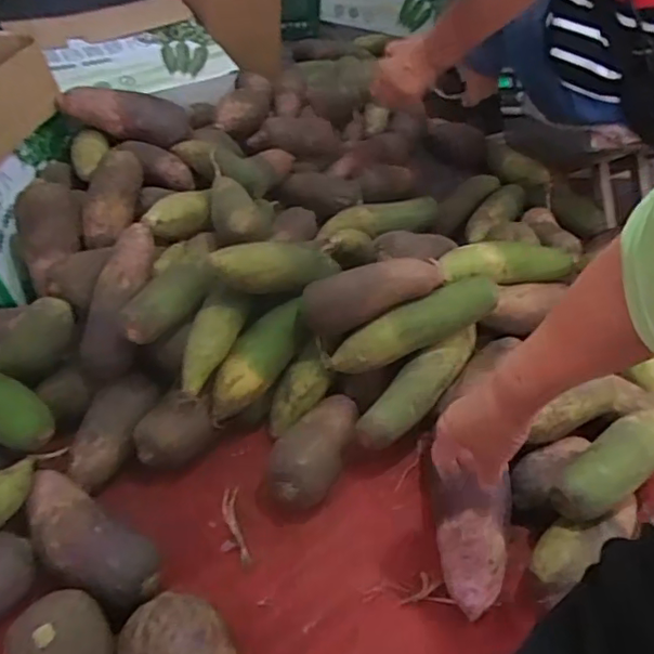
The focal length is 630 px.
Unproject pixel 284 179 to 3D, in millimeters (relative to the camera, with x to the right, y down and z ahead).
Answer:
(-70, -242, 1029)

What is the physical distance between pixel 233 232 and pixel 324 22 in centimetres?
130.5

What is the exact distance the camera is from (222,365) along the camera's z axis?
70.7cm

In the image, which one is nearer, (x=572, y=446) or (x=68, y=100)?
(x=572, y=446)

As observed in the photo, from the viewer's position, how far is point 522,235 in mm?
942

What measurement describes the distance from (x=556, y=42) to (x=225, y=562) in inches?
31.21

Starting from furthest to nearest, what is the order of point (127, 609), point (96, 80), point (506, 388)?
point (96, 80), point (127, 609), point (506, 388)

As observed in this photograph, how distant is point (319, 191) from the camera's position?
1042 mm

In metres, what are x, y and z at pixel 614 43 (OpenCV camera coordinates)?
(0.389, -0.383, 0.848)

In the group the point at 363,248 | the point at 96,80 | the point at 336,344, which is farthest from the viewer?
the point at 96,80

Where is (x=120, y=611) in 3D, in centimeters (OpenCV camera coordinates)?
(-18.7, 25.7, 56.8)

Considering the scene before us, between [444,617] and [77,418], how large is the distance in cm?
46.0

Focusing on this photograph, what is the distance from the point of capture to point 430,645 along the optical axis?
1.935 feet

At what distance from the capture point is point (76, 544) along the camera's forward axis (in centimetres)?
57.5

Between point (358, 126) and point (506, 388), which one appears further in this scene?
point (358, 126)

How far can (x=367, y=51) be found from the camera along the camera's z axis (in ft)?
5.135

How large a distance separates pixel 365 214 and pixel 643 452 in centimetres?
54.1

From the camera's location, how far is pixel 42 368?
0.723 metres

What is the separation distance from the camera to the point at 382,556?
0.648 m

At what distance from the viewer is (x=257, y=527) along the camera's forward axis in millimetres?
676

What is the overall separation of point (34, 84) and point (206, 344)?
53.2 cm

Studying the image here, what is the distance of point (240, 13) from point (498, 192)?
0.766 meters
